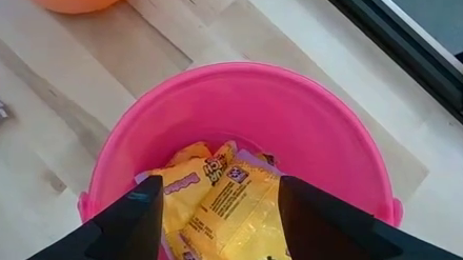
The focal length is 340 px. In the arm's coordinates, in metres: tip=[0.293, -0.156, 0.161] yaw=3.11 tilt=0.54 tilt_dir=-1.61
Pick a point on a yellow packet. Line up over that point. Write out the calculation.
Yellow packet: at (233, 232)
Spot straight below the gripper: (213, 196)
Gap right in the picture ≈ 0.012 m
Gap up in the picture ≈ -0.022 m
Picture right, in the arm's axes = (cos(yaw), sin(yaw)) = (cos(3.11), sin(3.11)) = (-1.000, 0.032)
Picture up, in the arm's axes = (-sin(yaw), cos(yaw)) = (-0.032, -1.000)
Move = gap right × picture right + gap up × picture up = 0.012 × (-1.000, 0.032) + (-0.022) × (-0.032, -1.000) = (-0.011, 0.022) m
New position = tip + move = (0.293, -0.156) + (-0.011, 0.022) = (0.282, -0.134) m
Length of the move = √((-0.011)² + 0.022²) = 0.025 m
Already lined up (within 0.02 m)? 0.025 ≥ 0.02, so no
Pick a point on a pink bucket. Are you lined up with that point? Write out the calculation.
Pink bucket: at (248, 102)
Spot straight below the gripper: (213, 196)
Gap right in the picture ≈ 0.019 m
Gap up in the picture ≈ 0.054 m
Picture right, in the arm's axes = (cos(yaw), sin(yaw)) = (cos(3.11), sin(3.11)) = (-1.000, 0.032)
Picture up, in the arm's axes = (-sin(yaw), cos(yaw)) = (-0.032, -1.000)
Move = gap right × picture right + gap up × picture up = 0.019 × (-1.000, 0.032) + 0.054 × (-0.032, -1.000) = (-0.021, -0.053) m
New position = tip + move = (0.293, -0.156) + (-0.021, -0.053) = (0.272, -0.209) m
Length of the move = √((-0.021)² + (-0.053)²) = 0.057 m
Lined up (within 0.02 m)? 0.057 ≥ 0.02, so no
